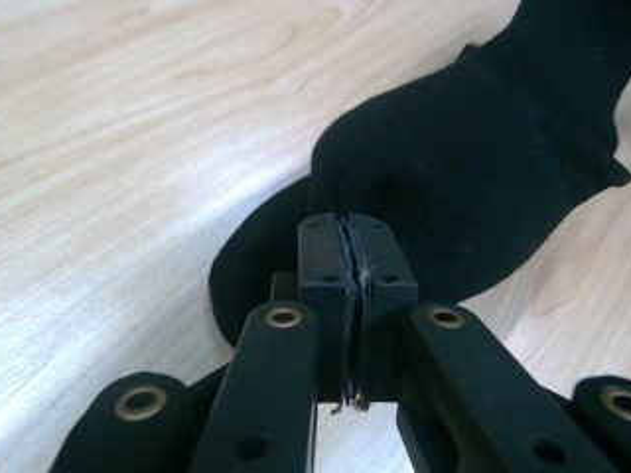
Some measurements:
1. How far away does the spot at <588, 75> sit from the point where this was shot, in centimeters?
approximately 19.3 cm
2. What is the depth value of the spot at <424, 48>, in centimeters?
approximately 31.4 cm
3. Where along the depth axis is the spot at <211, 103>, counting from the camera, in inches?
approximately 9.3 in
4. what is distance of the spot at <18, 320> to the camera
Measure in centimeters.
approximately 15.8 cm
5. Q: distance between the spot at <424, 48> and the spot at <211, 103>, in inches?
approximately 6.7 in
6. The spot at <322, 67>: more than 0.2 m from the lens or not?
yes
